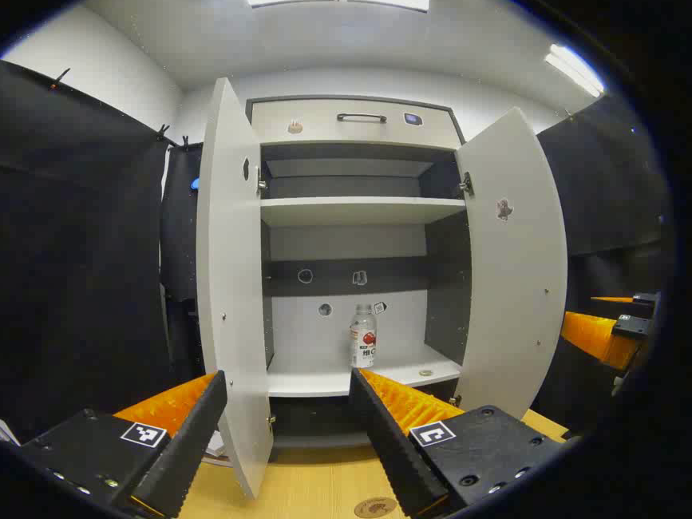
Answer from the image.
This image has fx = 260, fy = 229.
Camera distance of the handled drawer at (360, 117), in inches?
19.6 inches from the camera.
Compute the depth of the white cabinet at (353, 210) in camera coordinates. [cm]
Close to 55.8 centimeters.
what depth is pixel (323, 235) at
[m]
I'd estimate 0.720 meters.
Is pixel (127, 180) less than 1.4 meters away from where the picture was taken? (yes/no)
yes
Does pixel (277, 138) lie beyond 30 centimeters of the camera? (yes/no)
yes
